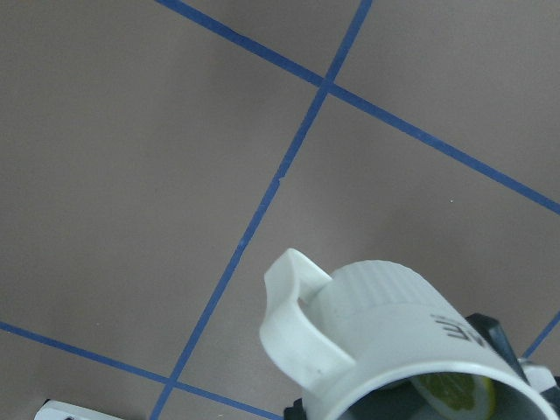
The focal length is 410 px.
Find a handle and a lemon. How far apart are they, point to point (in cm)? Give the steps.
Handle: at (296, 346), depth: about 14.5 cm
Lemon: at (459, 395), depth: about 16.7 cm
Difference in the image plane: about 7.4 cm
Depth difference = 16.7 - 14.5 = 2.2 cm
Straight-line distance = sqrt(difference in the image plane^2 + depth difference^2) = sqrt(7.4^2 + 2.2^2) = 7.7 cm
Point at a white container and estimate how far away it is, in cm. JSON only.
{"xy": [351, 332], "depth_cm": 15.8}
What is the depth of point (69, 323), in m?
0.463
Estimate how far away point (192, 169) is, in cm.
41.0
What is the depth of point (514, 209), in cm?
44.5
